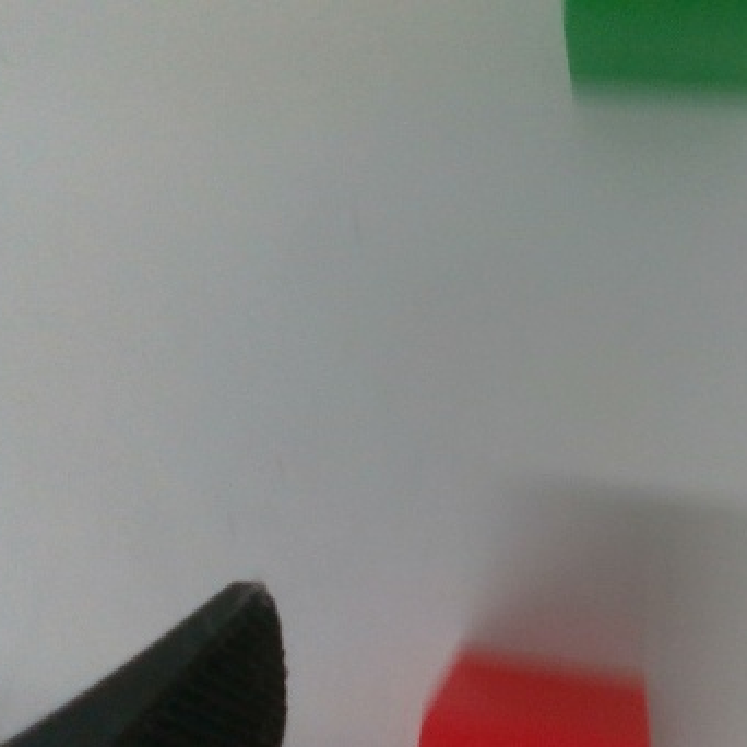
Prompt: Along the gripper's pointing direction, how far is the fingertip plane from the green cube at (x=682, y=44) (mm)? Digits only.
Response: 139

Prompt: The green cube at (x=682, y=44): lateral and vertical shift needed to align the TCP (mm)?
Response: 29 right and 69 up

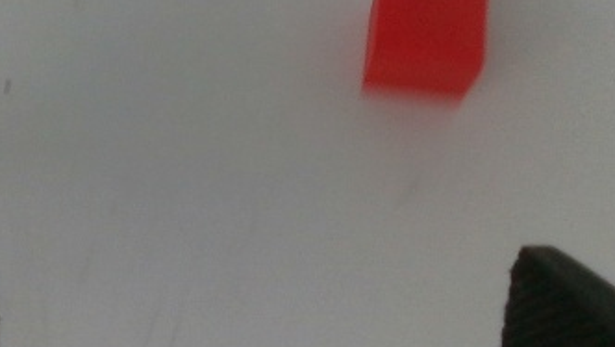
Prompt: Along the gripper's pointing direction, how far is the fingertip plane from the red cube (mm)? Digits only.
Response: 264

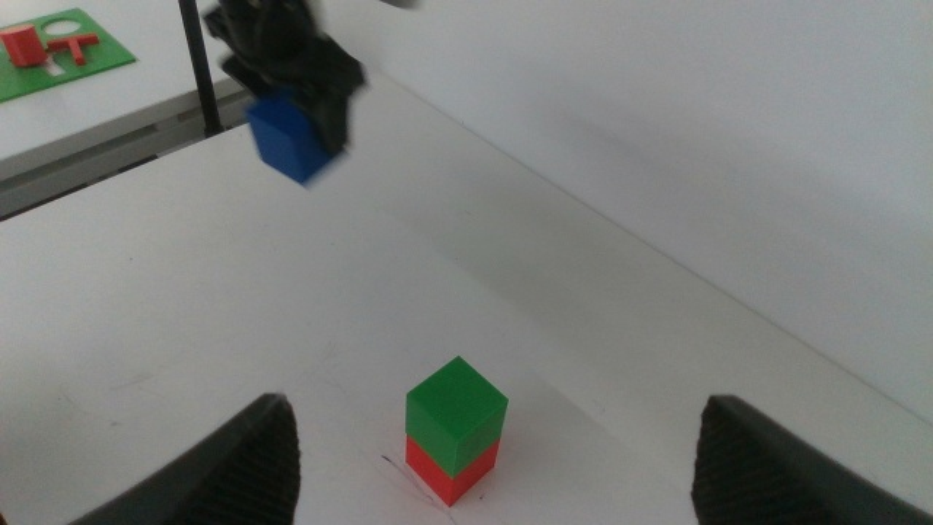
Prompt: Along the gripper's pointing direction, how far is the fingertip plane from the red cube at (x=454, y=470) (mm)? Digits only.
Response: 267

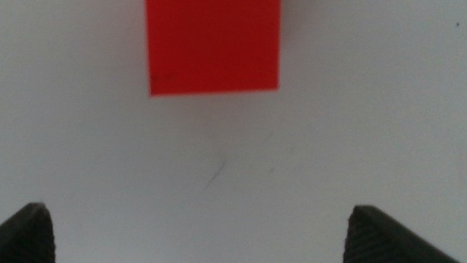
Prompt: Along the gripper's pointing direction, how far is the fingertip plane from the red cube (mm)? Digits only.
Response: 72

